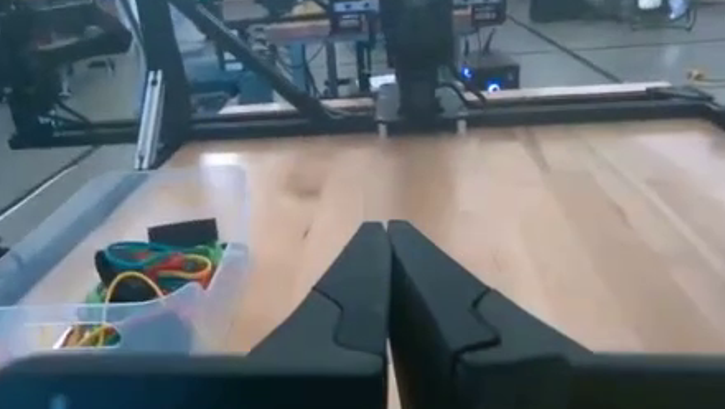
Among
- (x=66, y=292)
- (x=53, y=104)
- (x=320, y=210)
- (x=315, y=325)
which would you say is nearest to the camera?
(x=315, y=325)

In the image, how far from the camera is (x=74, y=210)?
54.9cm

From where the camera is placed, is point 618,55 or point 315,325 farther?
point 618,55

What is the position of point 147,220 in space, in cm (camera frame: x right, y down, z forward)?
(-22.6, 1.6, 55.0)

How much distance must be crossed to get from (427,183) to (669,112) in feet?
1.26

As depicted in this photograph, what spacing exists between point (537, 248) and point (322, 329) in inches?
16.70

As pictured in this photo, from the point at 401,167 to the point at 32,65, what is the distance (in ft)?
1.89

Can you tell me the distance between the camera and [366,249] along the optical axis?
0.307 feet

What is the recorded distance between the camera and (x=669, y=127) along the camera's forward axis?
2.350ft

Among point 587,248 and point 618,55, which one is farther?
point 618,55

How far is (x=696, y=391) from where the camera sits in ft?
0.12

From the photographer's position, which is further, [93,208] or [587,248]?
[93,208]

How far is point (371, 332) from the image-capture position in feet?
0.22

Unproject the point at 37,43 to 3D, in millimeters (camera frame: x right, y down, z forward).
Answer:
(-486, -239, 752)

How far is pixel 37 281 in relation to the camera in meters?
0.45

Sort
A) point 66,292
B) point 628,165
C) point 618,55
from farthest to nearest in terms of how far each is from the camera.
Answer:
point 618,55 → point 628,165 → point 66,292

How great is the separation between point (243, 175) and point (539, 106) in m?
0.42

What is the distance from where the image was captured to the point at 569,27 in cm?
374.5

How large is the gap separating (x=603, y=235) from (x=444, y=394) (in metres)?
0.45

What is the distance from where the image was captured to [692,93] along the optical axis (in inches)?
30.22

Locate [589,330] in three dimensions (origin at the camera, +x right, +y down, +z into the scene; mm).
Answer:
(147, 81, 364)

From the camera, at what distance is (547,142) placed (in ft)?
2.27

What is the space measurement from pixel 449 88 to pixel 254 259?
1.369ft
